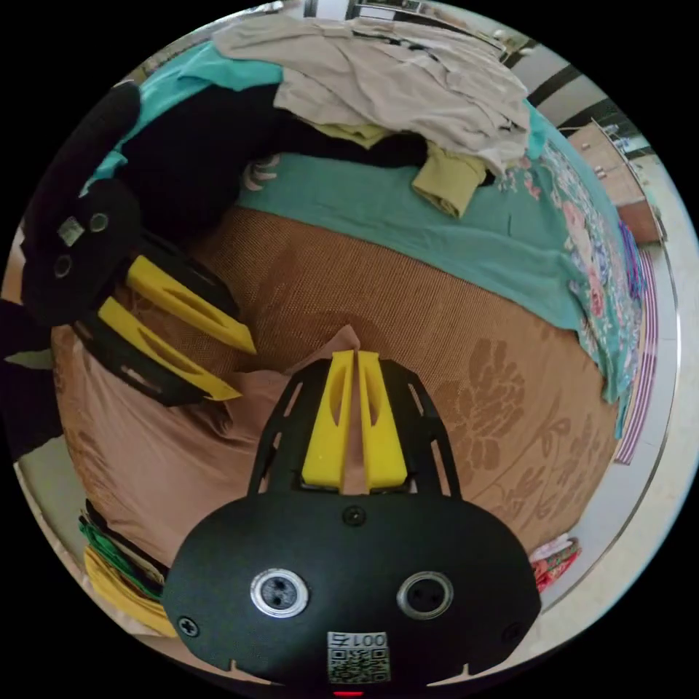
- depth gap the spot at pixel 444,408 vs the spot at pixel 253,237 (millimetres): 55
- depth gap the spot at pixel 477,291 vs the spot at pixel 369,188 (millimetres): 32
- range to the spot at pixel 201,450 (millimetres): 222
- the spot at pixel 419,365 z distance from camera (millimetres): 237
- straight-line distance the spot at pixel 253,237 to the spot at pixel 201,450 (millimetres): 281
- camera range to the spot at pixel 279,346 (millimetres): 215
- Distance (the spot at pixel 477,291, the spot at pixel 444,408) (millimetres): 159
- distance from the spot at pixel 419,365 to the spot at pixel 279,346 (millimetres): 162
